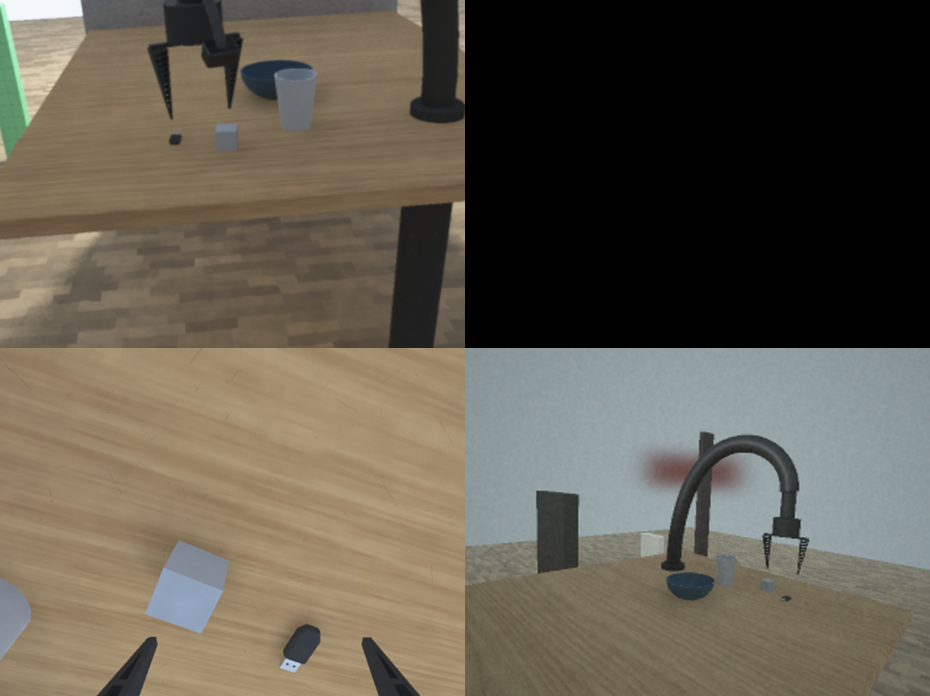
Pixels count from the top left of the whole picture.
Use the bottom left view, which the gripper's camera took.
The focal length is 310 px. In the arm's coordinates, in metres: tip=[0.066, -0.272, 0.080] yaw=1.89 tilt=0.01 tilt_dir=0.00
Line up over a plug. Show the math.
Plug: at (300, 647)
Spot straight below the gripper: (261, 565)
Error right in the image ~ 0.026 m
Error up in the image ~ -0.057 m
Image right, in the arm's axes = (cos(yaw), sin(yaw)) = (cos(1.89), sin(1.89)) = (-0.314, 0.949)
Image up, in the arm's axes = (-sin(yaw), cos(yaw)) = (-0.949, -0.314)
Move = error right * image right + error up * image up = 0.026 * (-0.314, 0.949) + (-0.057) * (-0.949, -0.314) = (0.046, 0.043) m
New position = tip + move = (0.066, -0.272) + (0.046, 0.043) = (0.112, -0.229) m
Length of the move = sqrt(0.046**2 + 0.043**2) = 0.063 m
Lined up before the move (within 0.02 m)? 0.063 >= 0.02, so no
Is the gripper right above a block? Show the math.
Block: at (188, 587)
Spot straight below the gripper: (261, 565)
Error right in the image ~ -0.037 m
Error up in the image ~ 0.006 m, ignoring height (the point only appears below the landing spot because of the viewpoint)
Image right, in the arm's axes = (cos(yaw), sin(yaw)) = (cos(1.89), sin(1.89)) = (-0.314, 0.949)
Image up, in the arm's axes = (-sin(yaw), cos(yaw)) = (-0.949, -0.314)
Move = error right * image right + error up * image up = -0.037 * (-0.314, 0.949) + 0.006 * (-0.949, -0.314) = (0.006, -0.037) m
New position = tip + move = (0.066, -0.272) + (0.006, -0.037) = (0.072, -0.309) m
Length of the move = sqrt(0.006**2 + (-0.037)**2) = 0.037 m
Lined up (within 0.02 m)? 0.037 >= 0.02, so no
